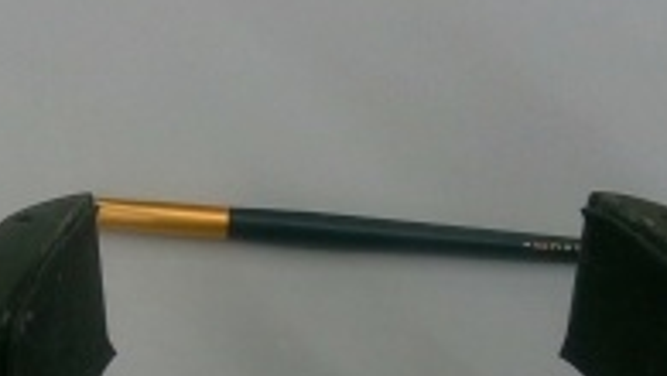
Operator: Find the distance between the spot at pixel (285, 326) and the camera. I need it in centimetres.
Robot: 16.8cm.
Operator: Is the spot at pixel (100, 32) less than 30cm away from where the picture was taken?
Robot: Yep.
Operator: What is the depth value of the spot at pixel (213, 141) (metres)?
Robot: 0.185m.
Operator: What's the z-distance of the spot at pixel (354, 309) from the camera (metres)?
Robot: 0.173m.
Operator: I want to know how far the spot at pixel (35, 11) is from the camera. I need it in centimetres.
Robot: 19.2cm.
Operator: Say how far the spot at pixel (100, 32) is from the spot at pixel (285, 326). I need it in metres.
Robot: 0.090m.
